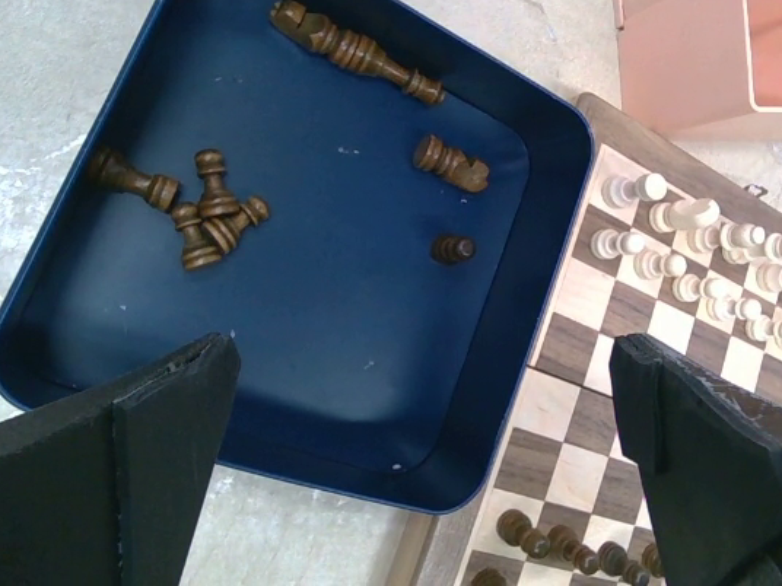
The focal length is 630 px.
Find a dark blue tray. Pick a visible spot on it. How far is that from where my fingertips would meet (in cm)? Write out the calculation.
Where the fingertips would meet: pixel (431, 348), depth ≈ 14.8 cm
Dark blue tray: pixel (384, 337), depth ≈ 29.6 cm
Forward = object depth - fingertip depth = 29.6 - 14.8 = 14.8 cm
Right of the fingertips ≈ -3.0 cm
Down from the fingertips ≈ 2.0 cm
Straight-line distance = √(forward² + right² + down²) = √(14.8² + (-3.0)² + 2.0²) = 15.2 cm
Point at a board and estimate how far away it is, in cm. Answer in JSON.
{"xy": [565, 477], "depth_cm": 31.2}
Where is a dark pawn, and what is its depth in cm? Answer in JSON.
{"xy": [521, 535], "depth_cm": 28.6}
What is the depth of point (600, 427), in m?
0.322
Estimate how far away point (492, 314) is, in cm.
30.6
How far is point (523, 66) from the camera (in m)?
0.336
